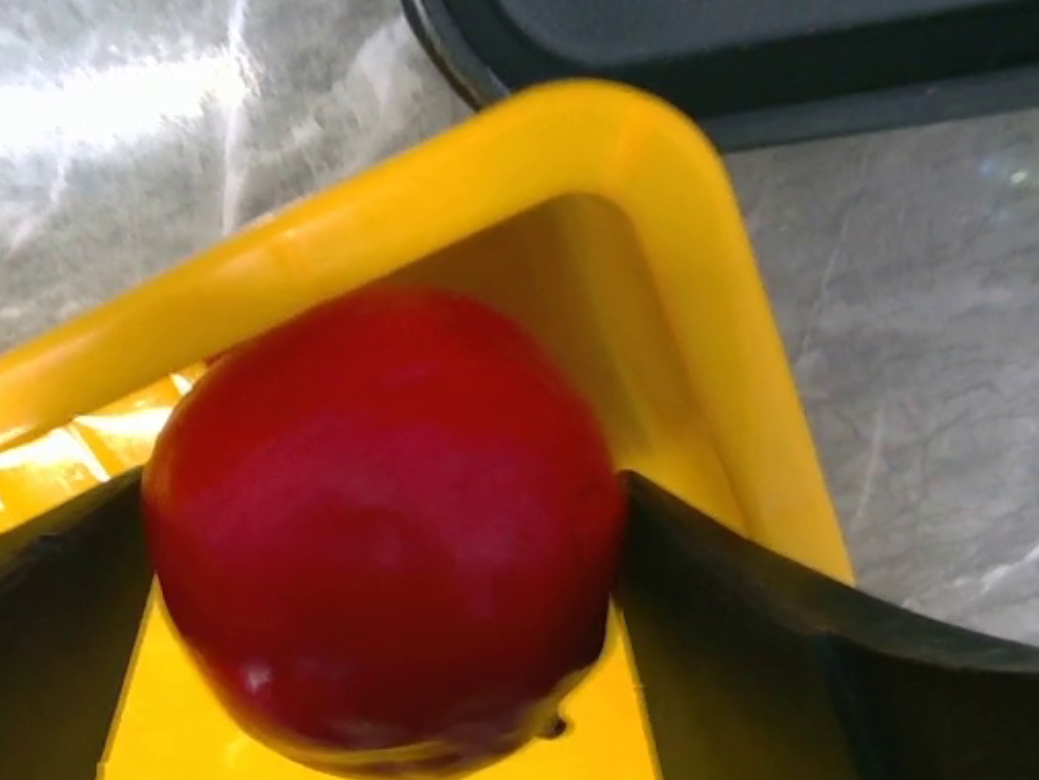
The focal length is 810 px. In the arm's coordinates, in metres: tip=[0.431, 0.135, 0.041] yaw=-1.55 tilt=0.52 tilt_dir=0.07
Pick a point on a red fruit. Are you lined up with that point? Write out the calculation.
Red fruit: at (385, 505)
Where the gripper would land: (380, 489)
Gap right in the image ≈ 0.004 m
Gap up in the image ≈ 0.020 m
Image right, in the arm's axes = (cos(yaw), sin(yaw)) = (cos(-1.55), sin(-1.55)) = (0.021, -1.000)
Image up, in the arm's axes = (-sin(yaw), cos(yaw)) = (1.000, 0.021)
Move = gap right × image right + gap up × image up = 0.004 × (0.021, -1.000) + 0.020 × (1.000, 0.021) = (0.020, -0.004) m
Target = tip + move = (0.431, 0.135) + (0.020, -0.004) = (0.451, 0.131) m
Distance to move = √(0.020² + (-0.004)²) = 0.02040 m
Lined up (within 0.02 m)? 0.02040 ≥ 0.02, so no
